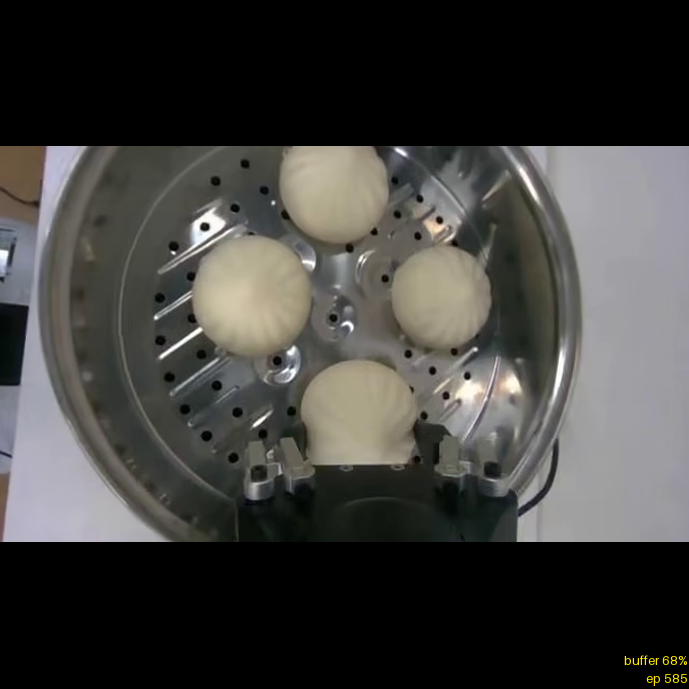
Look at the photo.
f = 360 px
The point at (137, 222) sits 0.223 m from the camera.
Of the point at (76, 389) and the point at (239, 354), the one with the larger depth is the point at (239, 354).
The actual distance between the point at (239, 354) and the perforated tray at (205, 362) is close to 0.030 m.
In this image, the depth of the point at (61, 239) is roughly 0.163 m.
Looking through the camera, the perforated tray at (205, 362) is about 0.239 m away.
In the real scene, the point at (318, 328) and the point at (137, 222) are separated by 0.134 m, point to point.
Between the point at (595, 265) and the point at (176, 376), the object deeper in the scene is the point at (595, 265).
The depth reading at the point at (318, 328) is 0.258 m.
